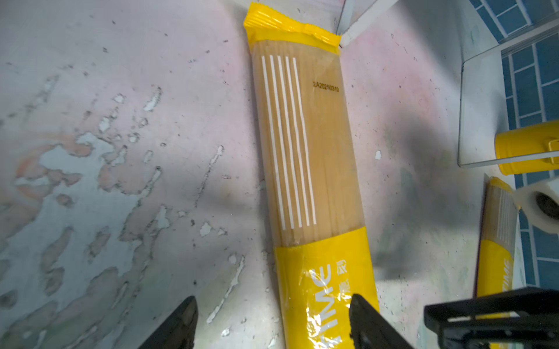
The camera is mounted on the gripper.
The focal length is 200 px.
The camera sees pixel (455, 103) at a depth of 0.337 m.
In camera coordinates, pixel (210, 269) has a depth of 0.122 m.
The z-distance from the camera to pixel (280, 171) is 0.129 m.
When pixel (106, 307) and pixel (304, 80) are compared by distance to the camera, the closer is pixel (106, 307).
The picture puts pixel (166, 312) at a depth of 0.109 m.
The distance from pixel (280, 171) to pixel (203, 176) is 0.049 m.
